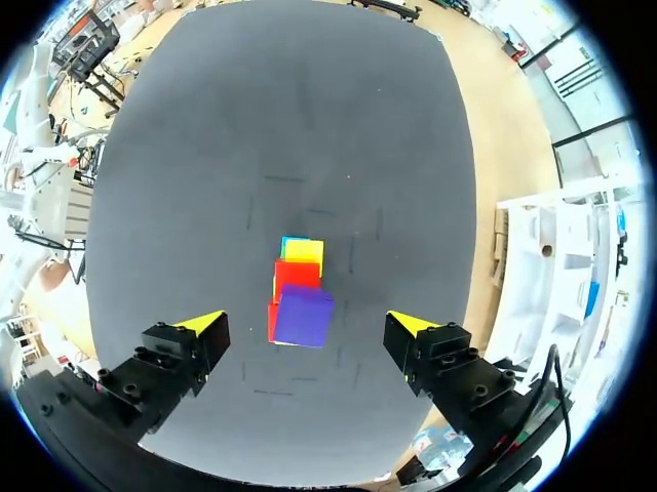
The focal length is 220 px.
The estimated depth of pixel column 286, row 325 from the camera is 125 mm.
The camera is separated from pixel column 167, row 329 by 68 mm.
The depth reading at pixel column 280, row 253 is 257 mm.
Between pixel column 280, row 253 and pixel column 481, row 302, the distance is 1378 mm.
